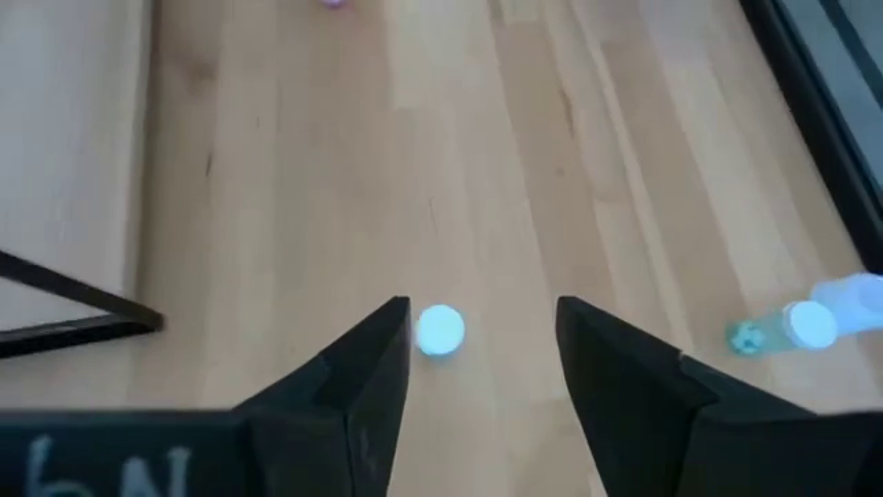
Planning a pinch grasp on the round white cap near (810, 322): how wide is it? (in millimetres) A rough figure will do.
27
What depth does the camera see the round white cap near (810, 322) at? (in millimetres) A rough figure will do.
251
